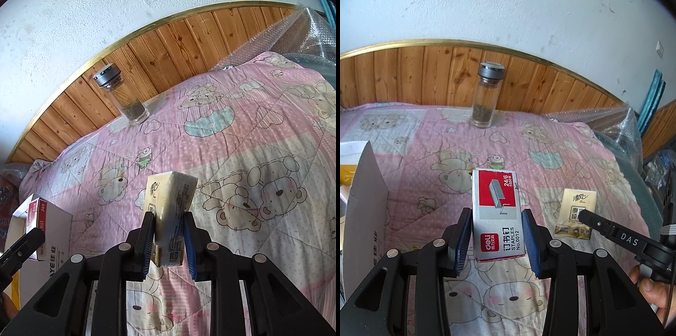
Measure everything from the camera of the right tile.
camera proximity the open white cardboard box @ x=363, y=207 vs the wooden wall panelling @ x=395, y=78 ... open white cardboard box
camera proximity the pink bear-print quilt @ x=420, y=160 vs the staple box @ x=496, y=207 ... staple box
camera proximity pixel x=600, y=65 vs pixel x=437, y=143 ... pixel x=437, y=143
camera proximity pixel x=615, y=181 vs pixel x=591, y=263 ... pixel x=591, y=263
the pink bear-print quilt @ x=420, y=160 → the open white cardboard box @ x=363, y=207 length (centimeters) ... 19.0
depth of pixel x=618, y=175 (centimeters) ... 49.8
